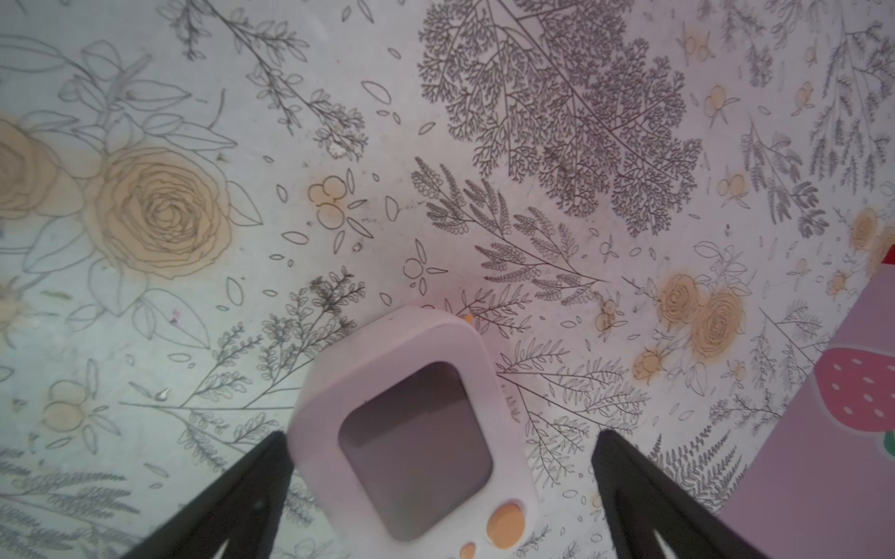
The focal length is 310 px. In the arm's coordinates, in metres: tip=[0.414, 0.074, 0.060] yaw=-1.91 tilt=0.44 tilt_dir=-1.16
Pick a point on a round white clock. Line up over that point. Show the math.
Round white clock: at (458, 474)
Where the gripper would land: (409, 379)
Offset right in the picture: about 0.009 m
Offset up in the picture: about -0.017 m
Picture right, in the arm's axes = (cos(yaw), sin(yaw)) = (cos(-1.91), sin(-1.91)) = (-0.333, -0.943)
Picture up, in the arm's axes = (-sin(yaw), cos(yaw)) = (0.943, -0.333)
Move = offset right * picture right + offset up * picture up = 0.009 * (-0.333, -0.943) + (-0.017) * (0.943, -0.333) = (-0.019, -0.003) m
New position = tip + move = (0.414, 0.074) + (-0.019, -0.003) = (0.395, 0.071) m
Length of the move = sqrt((-0.019)^2 + (-0.003)^2) = 0.019 m
Lined up already (within 0.02 m)? 0.019 < 0.02, so yes
